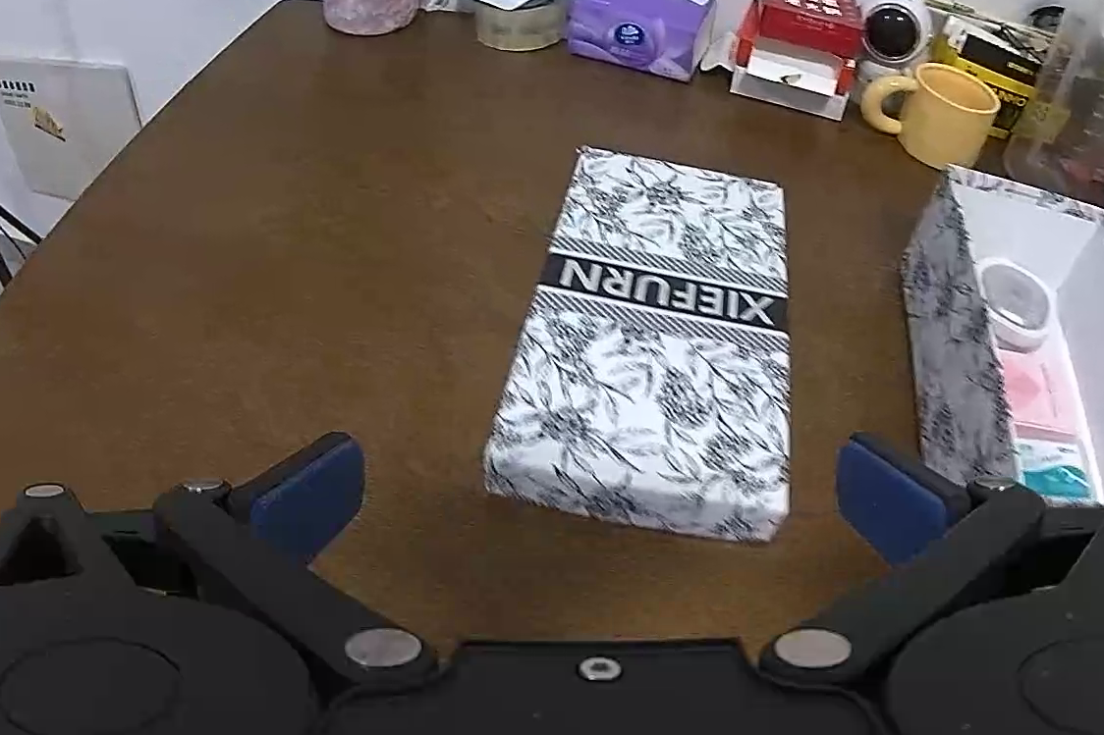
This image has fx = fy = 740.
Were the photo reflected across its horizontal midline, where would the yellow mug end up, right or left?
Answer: Right.
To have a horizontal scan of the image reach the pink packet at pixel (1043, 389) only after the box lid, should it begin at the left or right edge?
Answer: Left.
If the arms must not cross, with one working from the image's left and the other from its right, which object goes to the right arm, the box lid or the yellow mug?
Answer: The yellow mug.
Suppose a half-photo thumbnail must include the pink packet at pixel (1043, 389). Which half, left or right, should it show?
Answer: Right.
